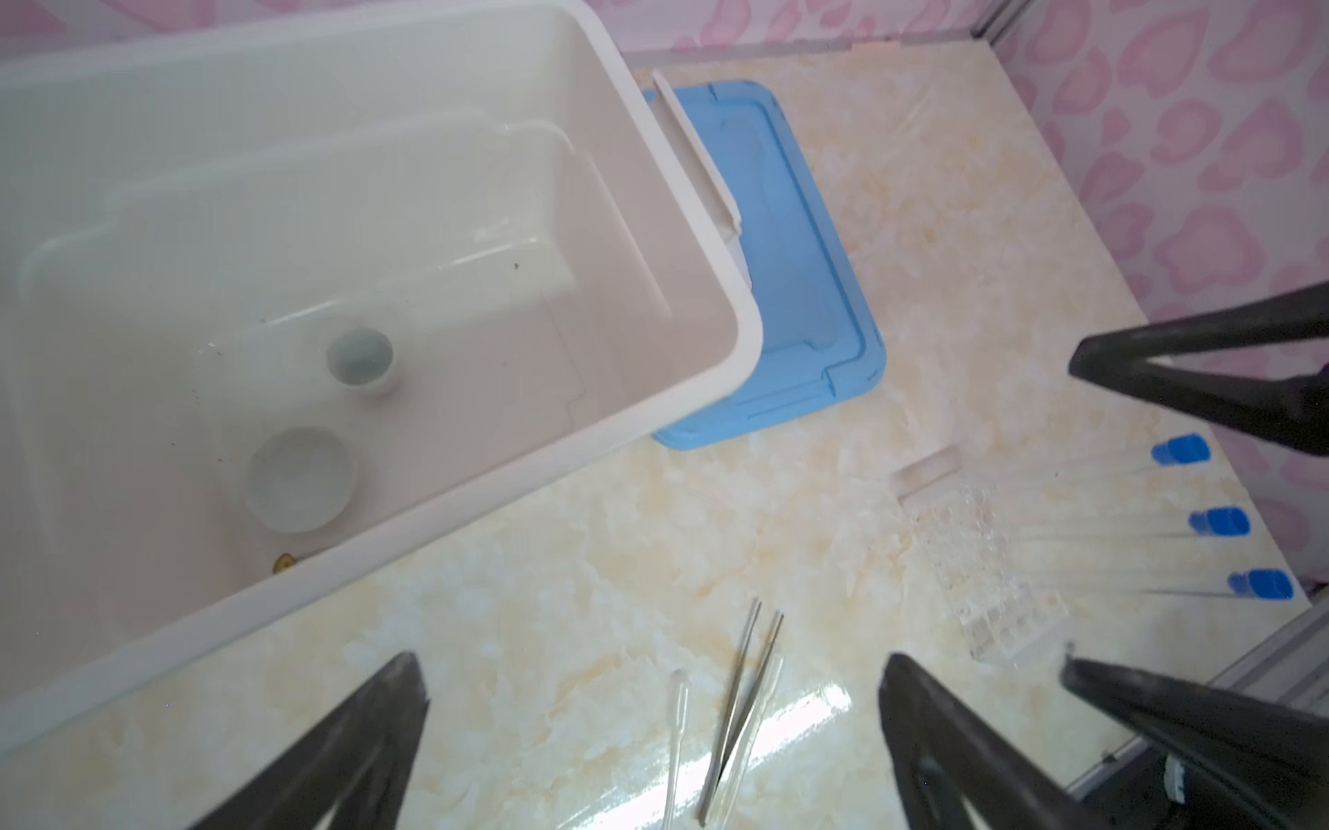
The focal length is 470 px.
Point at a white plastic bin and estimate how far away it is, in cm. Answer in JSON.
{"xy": [412, 174], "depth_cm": 30.1}
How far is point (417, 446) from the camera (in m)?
0.337
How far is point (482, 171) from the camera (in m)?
0.324
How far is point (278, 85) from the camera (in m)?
0.227
